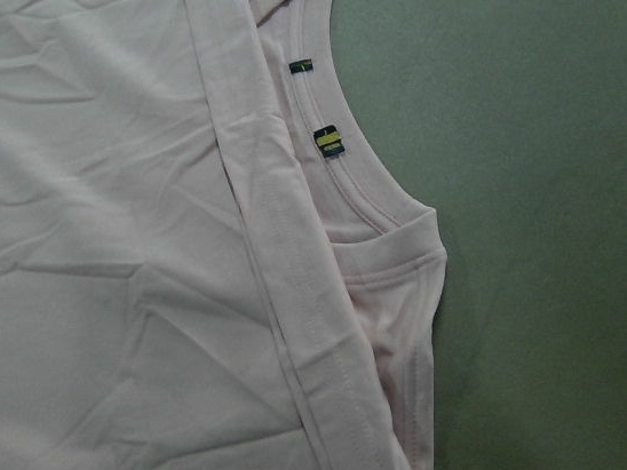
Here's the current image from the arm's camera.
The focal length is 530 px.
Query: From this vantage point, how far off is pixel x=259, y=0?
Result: Pixel x=259, y=0 lies at roughly 0.306 m from the camera.
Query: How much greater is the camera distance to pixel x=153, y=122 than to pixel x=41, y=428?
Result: The extra depth of pixel x=153, y=122 over pixel x=41, y=428 is 0.046 m.
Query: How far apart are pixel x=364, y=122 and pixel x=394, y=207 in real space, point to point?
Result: The real-world distance between pixel x=364, y=122 and pixel x=394, y=207 is approximately 0.050 m.
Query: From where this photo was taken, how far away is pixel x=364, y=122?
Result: From the lens, pixel x=364, y=122 is about 0.268 m away.
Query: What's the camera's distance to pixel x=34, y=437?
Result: From the viewpoint of this photo, pixel x=34, y=437 is 0.241 m away.
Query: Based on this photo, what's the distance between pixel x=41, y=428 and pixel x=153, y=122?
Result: Pixel x=153, y=122 lies at a distance from pixel x=41, y=428 of about 0.160 m.
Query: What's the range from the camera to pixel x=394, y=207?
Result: Pixel x=394, y=207 is at a depth of 0.249 m.
